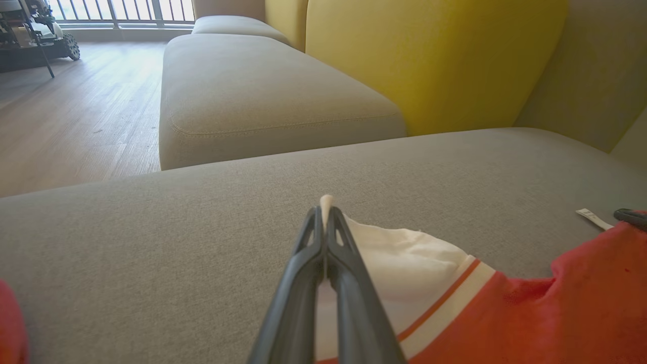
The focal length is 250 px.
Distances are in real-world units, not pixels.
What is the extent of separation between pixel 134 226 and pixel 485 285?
267 millimetres

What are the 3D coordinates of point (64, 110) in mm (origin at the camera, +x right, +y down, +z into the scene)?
(-1343, -419, 1206)

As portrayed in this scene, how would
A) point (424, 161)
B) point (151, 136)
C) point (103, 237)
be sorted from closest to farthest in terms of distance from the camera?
1. point (103, 237)
2. point (424, 161)
3. point (151, 136)

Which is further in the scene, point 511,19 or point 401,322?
point 511,19

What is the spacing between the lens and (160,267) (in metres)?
0.170

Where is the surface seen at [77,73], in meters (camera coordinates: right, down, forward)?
(-1.824, -0.878, 1.716)

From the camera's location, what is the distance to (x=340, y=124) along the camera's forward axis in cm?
55.1

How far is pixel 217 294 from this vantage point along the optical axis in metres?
0.157

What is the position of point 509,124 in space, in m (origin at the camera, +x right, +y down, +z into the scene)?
(0.531, -0.194, 0.695)

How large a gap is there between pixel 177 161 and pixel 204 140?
0.065 metres

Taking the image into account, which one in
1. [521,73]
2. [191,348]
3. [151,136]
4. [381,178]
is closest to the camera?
[191,348]

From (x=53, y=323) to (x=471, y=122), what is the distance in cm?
79.8

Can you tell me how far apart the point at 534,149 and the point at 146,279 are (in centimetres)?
55.2

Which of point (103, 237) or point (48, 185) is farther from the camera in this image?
point (48, 185)

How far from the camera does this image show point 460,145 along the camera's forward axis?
390 mm

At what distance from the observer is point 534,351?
0.135 metres

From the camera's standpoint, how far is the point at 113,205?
0.733 feet

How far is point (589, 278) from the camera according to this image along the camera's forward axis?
17.5 centimetres

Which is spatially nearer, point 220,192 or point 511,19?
point 220,192

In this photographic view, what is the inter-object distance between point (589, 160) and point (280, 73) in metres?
0.708

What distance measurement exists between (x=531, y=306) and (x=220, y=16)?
2.561 meters

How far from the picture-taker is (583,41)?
21.16 inches

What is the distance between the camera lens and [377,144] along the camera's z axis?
37.8 cm
